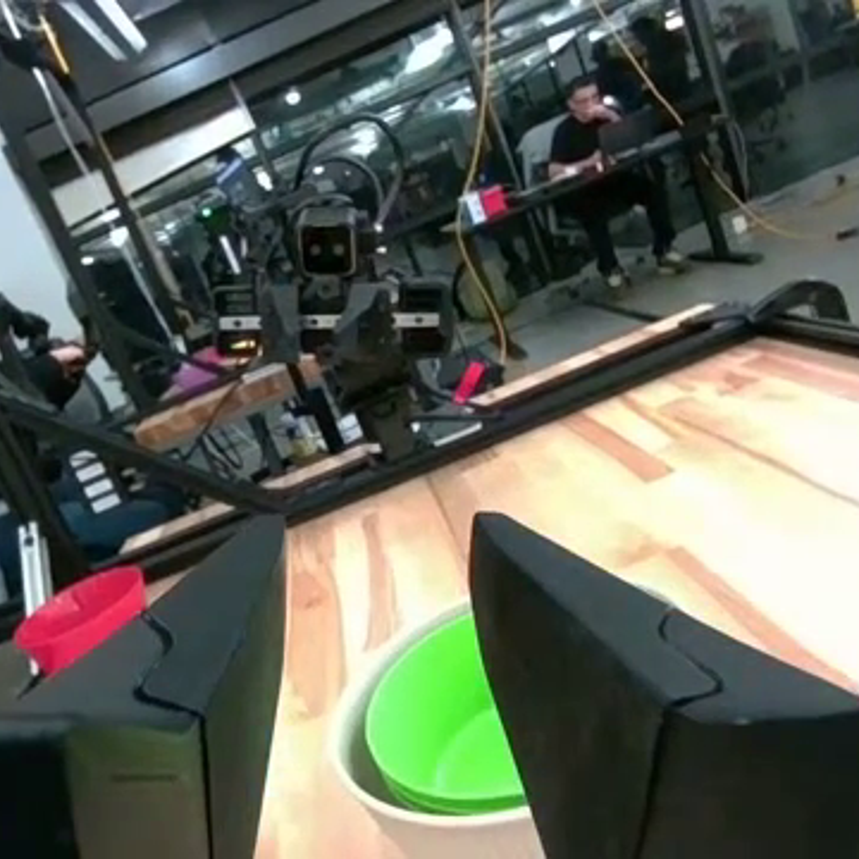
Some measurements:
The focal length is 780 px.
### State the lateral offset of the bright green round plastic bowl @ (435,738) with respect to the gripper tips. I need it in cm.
right: 4.0

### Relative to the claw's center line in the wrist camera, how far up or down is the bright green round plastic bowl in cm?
down: 18.9

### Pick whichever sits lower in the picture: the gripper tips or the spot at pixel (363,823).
the spot at pixel (363,823)

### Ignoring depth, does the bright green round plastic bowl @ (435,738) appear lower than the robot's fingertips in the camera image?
yes

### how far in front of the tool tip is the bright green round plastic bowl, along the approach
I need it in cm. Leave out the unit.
17.2

